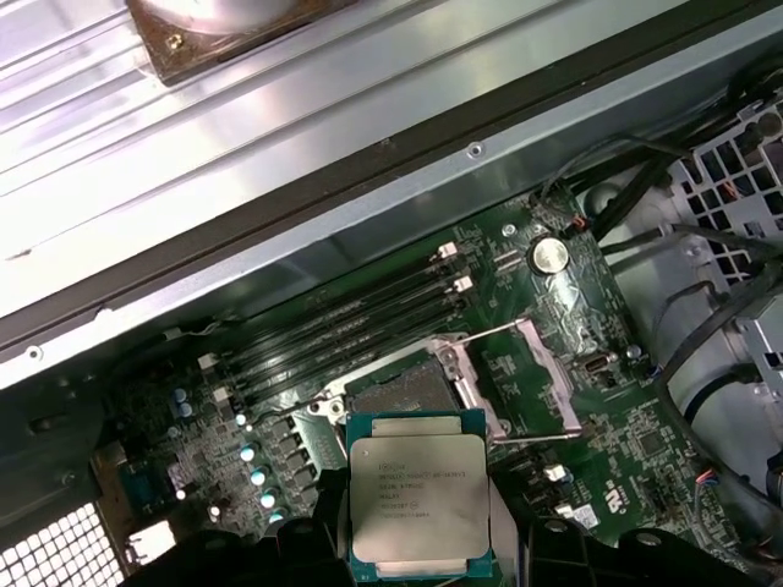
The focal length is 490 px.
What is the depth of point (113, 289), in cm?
13.6
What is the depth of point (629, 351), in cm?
27.8
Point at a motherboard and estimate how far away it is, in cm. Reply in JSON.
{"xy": [498, 314], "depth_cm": 28.2}
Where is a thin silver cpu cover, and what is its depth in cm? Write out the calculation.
Pixel: (420, 488)
Edge pixels: (416, 437), (421, 560)
Size in pixels = √((421 - 416)² + (560 - 437)²) = 123 px
Actual size ≈ 3.7 cm
Distance = focal length · actual size / size in pixels = 490 · 3.7 / 123 = 14.7 cm
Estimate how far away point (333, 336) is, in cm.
28.2
